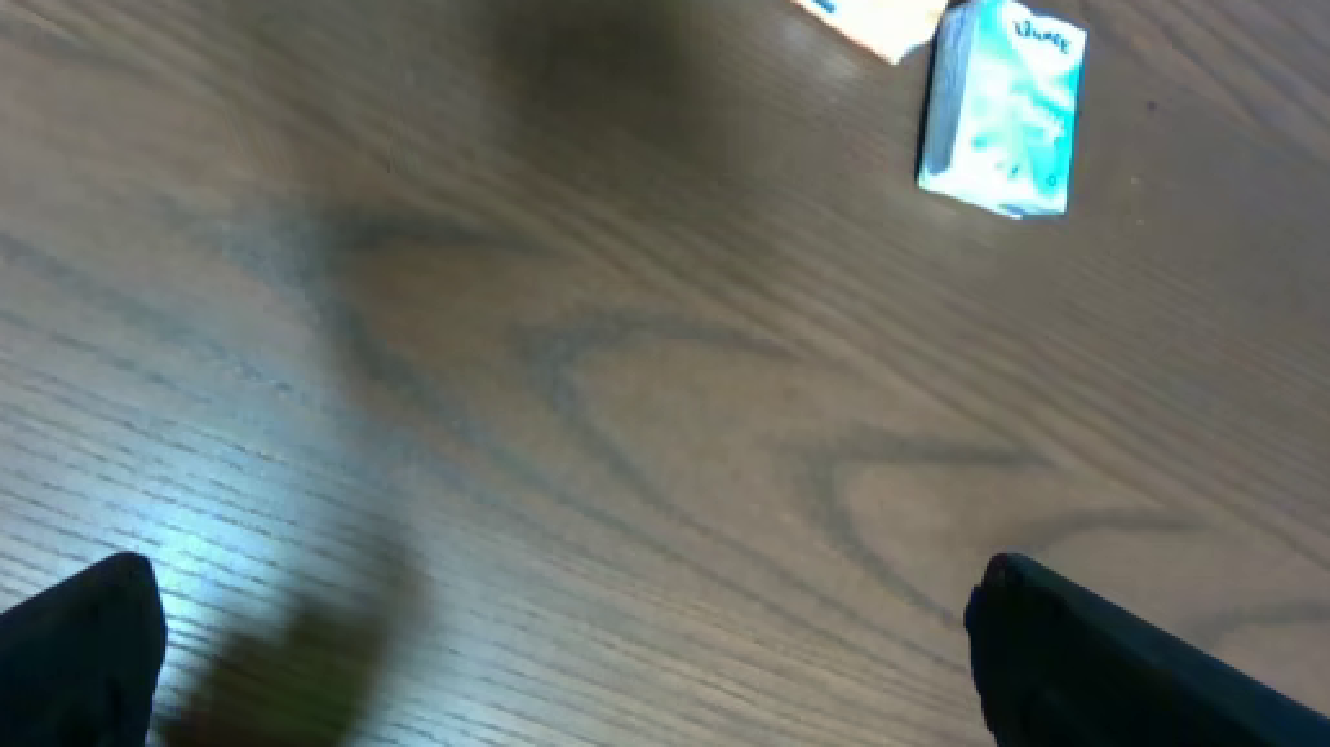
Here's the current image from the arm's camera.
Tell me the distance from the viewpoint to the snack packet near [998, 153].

307 millimetres or so.

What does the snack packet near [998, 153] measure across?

Around 54 millimetres, I'd say.

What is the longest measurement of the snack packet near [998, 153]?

I'd say 76 millimetres.

